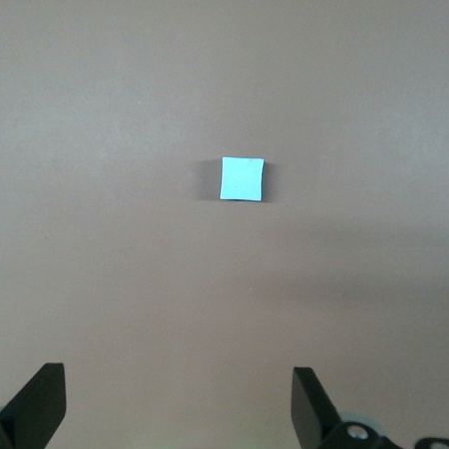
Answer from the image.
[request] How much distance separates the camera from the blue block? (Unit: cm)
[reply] 54.3
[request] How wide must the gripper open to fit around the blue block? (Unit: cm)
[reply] 5.5
